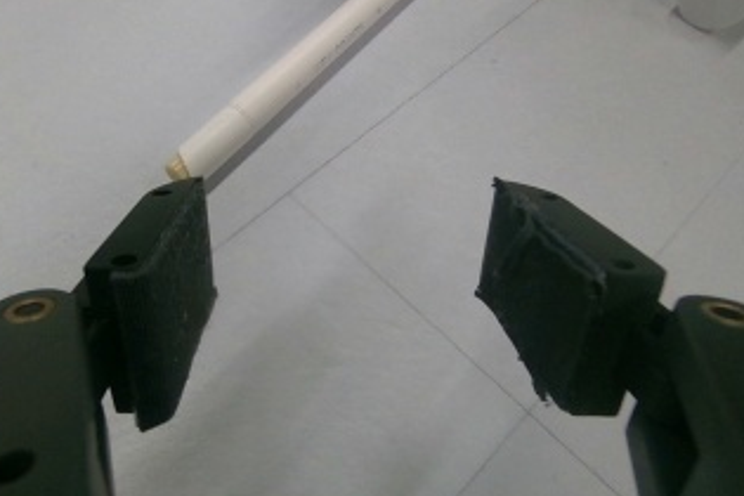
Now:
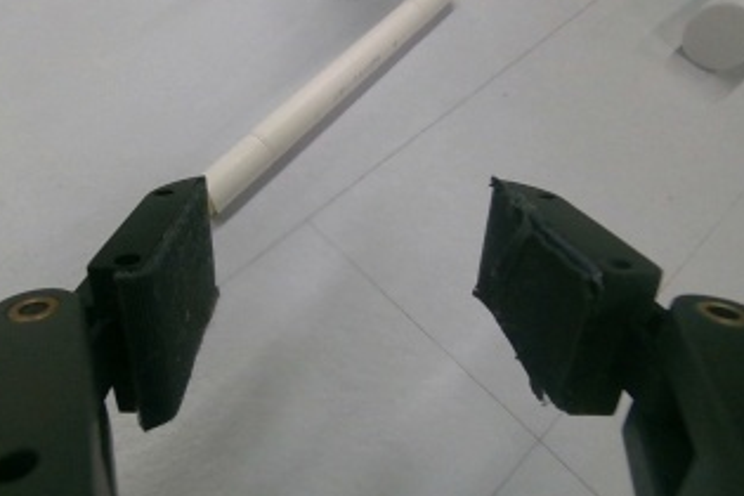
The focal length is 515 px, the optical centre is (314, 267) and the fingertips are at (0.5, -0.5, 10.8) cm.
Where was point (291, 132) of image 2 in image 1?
[271, 104]
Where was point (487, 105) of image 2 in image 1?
[475, 72]
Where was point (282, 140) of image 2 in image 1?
[262, 112]
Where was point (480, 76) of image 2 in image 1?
[468, 43]
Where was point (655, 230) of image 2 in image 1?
[649, 196]
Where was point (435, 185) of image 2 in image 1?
[422, 155]
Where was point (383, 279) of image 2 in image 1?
[368, 252]
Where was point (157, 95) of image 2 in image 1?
[133, 69]
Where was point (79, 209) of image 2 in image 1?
[54, 186]
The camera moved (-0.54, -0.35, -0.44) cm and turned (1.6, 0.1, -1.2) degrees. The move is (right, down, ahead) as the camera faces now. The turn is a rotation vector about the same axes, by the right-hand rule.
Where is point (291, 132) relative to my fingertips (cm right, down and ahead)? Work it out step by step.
In image 1: (271, 104)
Lens distortion: small
Without the rotation = (271, 104) rotated by (-1.6, -0.1, 1.2) degrees = (274, 119)
Disparity in x = 274 - 291 = -17 px
Pixels from centre = 274 - 314 = -40 px
Depth = (focal length * move right - pixels from centre * move ahead) / disparity = (515 * (-0.54) - (-40) * (-0.44)) / (-17) = (-278.1 - 17.6) / (-17) = -295.7 / (-17) = 17.4 cm
Right of the camera = (x - centre x) * depth / focal length = (291 - 314) * 17.4 / 515 = -0.8 cm
Down from the camera = (y - centre y) * depth / focal length = (132 - 267) * 17.4 / 515 = -4.6 cm
Offset = (right, down, depth) - fingertips = (-0.8, -4.6, 17.4) - (0.5, -0.5, 10.8) = (-1.3, -4.1, 6.6) cm
Would closing now pinch that exact spot? no
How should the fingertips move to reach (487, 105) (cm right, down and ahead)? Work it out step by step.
In image 1: (475, 72)
Lens distortion: small
Without the rotation = (475, 72) rotated by (-1.6, -0.1, 1.2) degrees = (476, 92)
Disparity in y = 92 - 105 = -13 px
Pixels from centre = 92 - 267 = -175 px
Depth = (focal length * move down - pixels from centre * move ahead) / disparity = (515 * (-0.35) - (-175) * (-0.44)) / (-13) = (-180.25 - 77) / (-13) = -257.25 / (-13) = 19.8 cm
Right of the camera = (x - centre x) * depth / focal length = (487 - 314) * 19.8 / 515 = 6.7 cm
Down from the camera = (y - centre y) * depth / focal length = (105 - 267) * 19.8 / 515 = -6.2 cm
Offset = (right, down, depth) - fingertips = (6.7, -6.2, 19.8) - (0.5, -0.5, 10.8) = (6.2, -5.7, 9.0) cm
Would closing now pinch that exact spot? no
